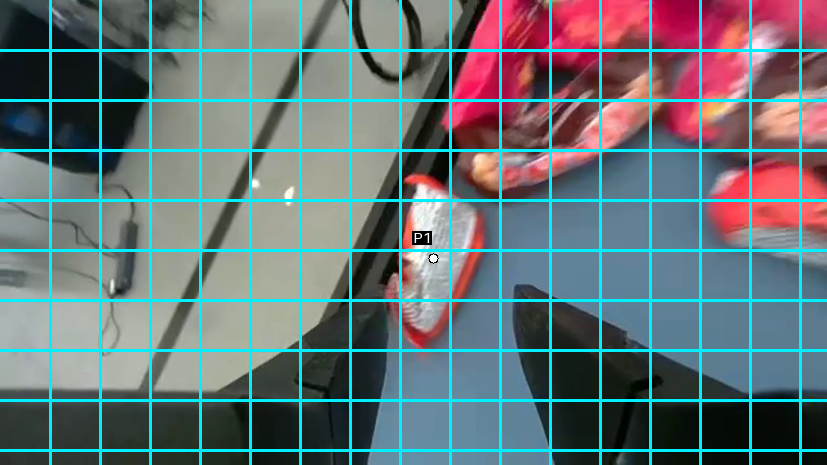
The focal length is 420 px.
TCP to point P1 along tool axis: 0.054 m
